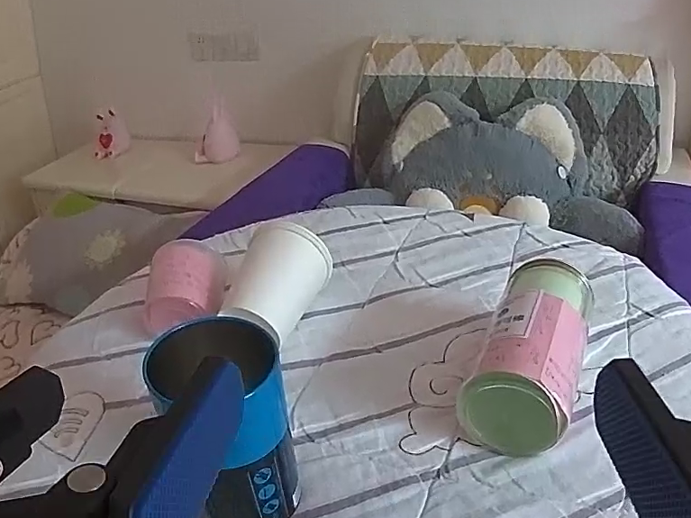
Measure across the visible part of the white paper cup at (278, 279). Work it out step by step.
Real size: about 6.1 cm
Endpoints: (243, 259), (312, 299)
Apparent size = sqrt((312 - 243)^2 + (299 - 259)^2) = 80 px
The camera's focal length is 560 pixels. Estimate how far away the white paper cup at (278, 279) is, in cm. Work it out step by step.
Distance = focal length * real size / apparent size = 560 * 6.1 / 80 = 42.7 cm
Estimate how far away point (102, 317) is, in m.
0.427
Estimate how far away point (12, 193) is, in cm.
168.4
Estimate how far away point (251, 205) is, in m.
0.963
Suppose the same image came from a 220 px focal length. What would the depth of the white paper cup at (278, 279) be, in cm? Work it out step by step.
Distance = focal length * real size / apparent size = 220 * 6.1 / 80 = 16.8 cm
